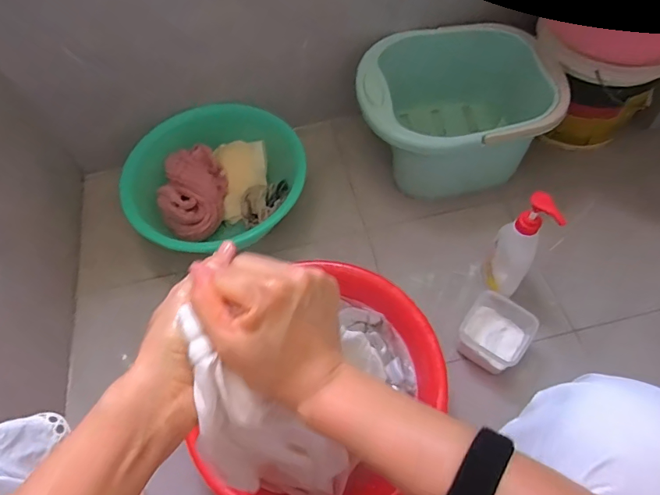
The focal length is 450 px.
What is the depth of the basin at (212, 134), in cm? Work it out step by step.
Opposite edges: (119, 177), (306, 177)
True size ≈ 38.4 cm
Size in the image = 306 − 119 = 187 px
Distance = focal length × true size / size in the image = 450 × 38.4 / 187 = 92.4 cm
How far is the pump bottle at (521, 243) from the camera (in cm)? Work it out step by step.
Opposite edges: (553, 198), (487, 285)
True size ≈ 18.2 cm
Size in the image = √((553 − 487)² + (285 − 198)²) = 109 px
Distance = focal length × true size / size in the image = 450 × 18.2 / 109 = 75.1 cm
